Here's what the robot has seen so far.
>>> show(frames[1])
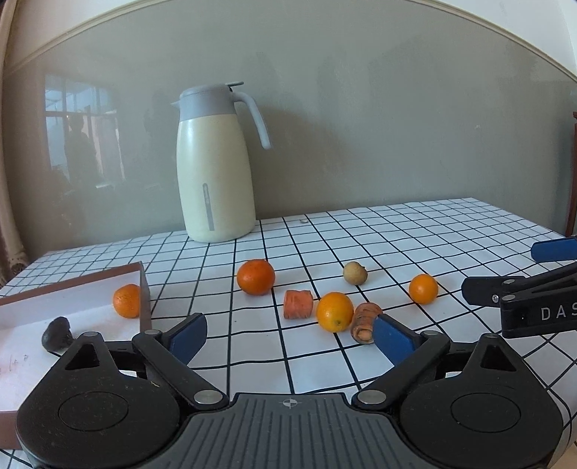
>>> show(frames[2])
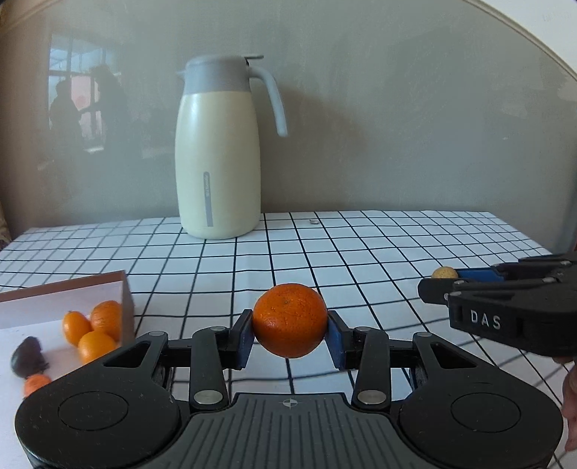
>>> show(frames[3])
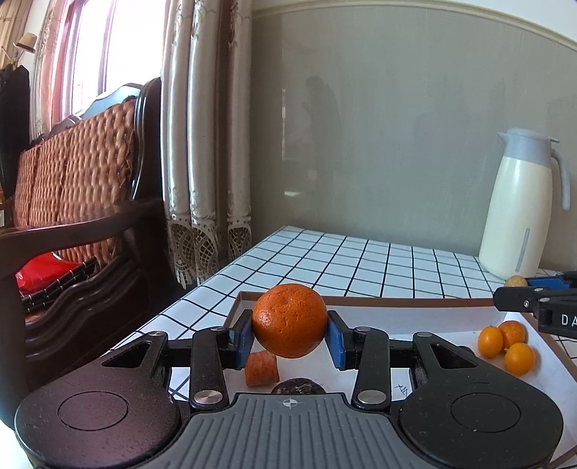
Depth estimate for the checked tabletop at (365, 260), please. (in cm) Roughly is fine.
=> Somewhere near 48 cm.
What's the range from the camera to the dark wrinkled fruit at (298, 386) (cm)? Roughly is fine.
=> The dark wrinkled fruit at (298, 386) sits about 18 cm away.
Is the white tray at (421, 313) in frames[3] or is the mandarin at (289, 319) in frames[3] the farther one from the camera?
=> The white tray is more distant.
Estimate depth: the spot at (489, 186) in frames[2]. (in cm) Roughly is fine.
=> I'd say 59 cm.
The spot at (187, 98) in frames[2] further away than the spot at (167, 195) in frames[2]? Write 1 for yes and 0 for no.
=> 0
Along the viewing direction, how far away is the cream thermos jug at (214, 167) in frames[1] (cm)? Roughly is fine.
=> The camera is 44 cm from the cream thermos jug at (214, 167) in frames[1].
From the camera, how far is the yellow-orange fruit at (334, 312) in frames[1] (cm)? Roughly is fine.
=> That's 23 cm.
